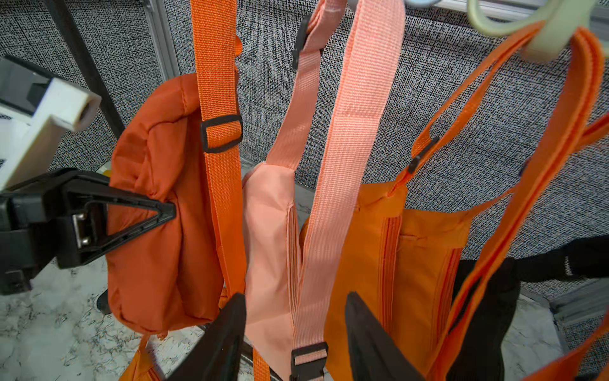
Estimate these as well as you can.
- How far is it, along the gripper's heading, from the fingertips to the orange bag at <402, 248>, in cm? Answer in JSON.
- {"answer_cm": 11.6}
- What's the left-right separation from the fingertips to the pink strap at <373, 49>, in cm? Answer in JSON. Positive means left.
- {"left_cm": -3.8}
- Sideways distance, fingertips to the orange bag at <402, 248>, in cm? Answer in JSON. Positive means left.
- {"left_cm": -11.2}
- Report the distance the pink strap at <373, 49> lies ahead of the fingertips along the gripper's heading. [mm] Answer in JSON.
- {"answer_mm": 67}
